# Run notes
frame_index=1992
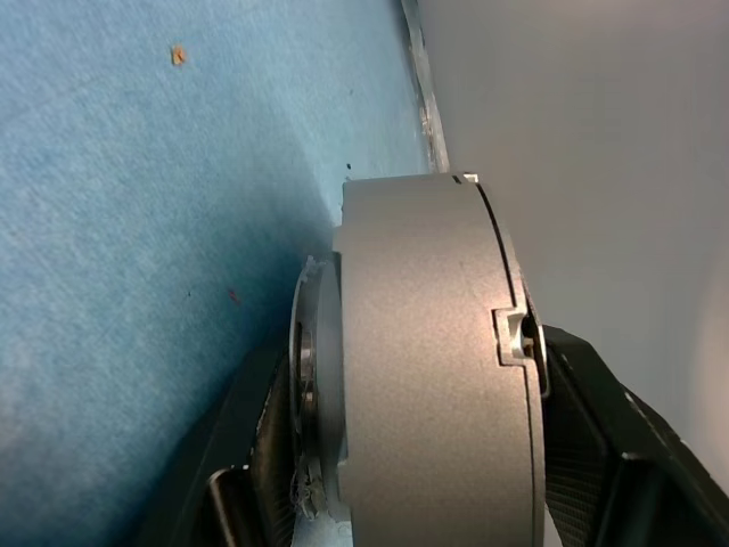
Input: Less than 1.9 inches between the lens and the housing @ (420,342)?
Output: no
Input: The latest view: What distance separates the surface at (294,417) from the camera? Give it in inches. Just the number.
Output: 3.1
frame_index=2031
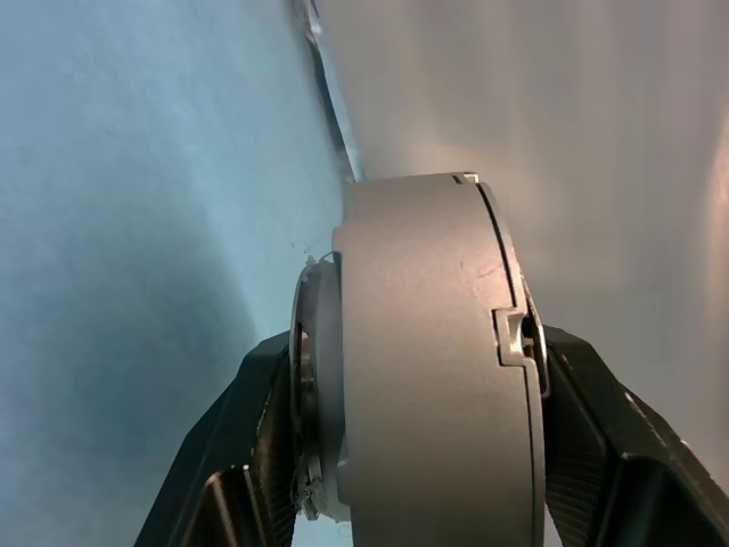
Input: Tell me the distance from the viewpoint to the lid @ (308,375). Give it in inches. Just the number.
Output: 3.1
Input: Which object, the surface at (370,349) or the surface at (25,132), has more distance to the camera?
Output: surface at (25,132)
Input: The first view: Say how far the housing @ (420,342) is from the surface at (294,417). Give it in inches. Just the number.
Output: 1.1
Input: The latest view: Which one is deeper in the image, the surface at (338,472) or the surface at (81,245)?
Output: surface at (81,245)
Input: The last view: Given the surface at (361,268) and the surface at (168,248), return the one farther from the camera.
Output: surface at (168,248)
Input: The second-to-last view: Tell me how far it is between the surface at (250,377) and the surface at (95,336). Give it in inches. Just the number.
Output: 1.0
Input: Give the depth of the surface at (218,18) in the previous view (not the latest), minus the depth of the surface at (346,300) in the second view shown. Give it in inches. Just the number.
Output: 1.7
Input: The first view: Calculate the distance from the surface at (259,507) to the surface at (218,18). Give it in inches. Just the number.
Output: 4.5
